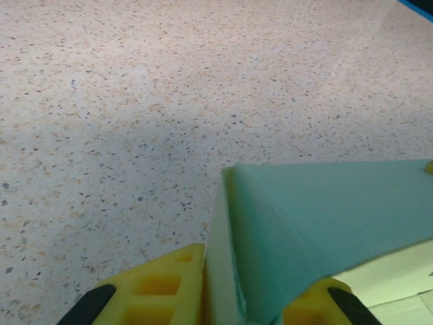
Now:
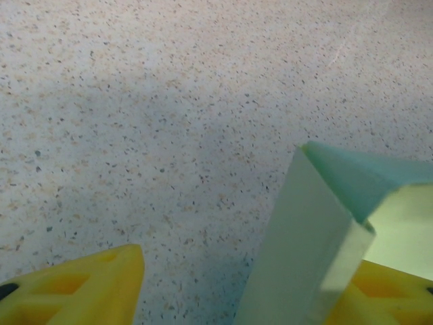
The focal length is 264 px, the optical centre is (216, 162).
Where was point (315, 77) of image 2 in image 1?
[306, 94]
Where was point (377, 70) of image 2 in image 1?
[371, 85]
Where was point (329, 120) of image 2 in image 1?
[322, 137]
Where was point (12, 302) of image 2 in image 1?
on the gripper
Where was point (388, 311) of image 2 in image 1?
on the gripper
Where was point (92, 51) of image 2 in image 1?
[73, 80]
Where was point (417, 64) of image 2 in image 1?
[412, 77]
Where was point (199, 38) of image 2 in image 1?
[185, 62]
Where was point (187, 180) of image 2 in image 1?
[167, 208]
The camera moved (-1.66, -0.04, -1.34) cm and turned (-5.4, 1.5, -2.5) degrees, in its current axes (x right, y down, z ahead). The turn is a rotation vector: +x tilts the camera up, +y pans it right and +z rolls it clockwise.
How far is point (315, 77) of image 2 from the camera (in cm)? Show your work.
Same point in image 1: (306, 94)
Lens distortion: small
Without the rotation = (306, 94) rotated by (5.4, -1.5, 2.5) degrees = (304, 71)
Disparity in x = 304 - 315 = -11 px
Pixels from centre = 304 - 216 = 88 px
Depth = (focal length * move right - pixels from centre * move ahead) / disparity = (264 * (-1.66) - 88 * (-1.34)) / (-11) = (-438.24 - (-117.92)) / (-11) = -320.32 / (-11) = 29.1 cm
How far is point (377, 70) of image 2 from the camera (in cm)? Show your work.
Same point in image 1: (371, 85)
Lens distortion: small
Without the rotation = (371, 85) rotated by (5.4, -1.5, 2.5) degrees = (370, 65)
Disparity in x = 370 - 377 = -7 px, too small to triangulate
Depth ≈ 31.9 cm
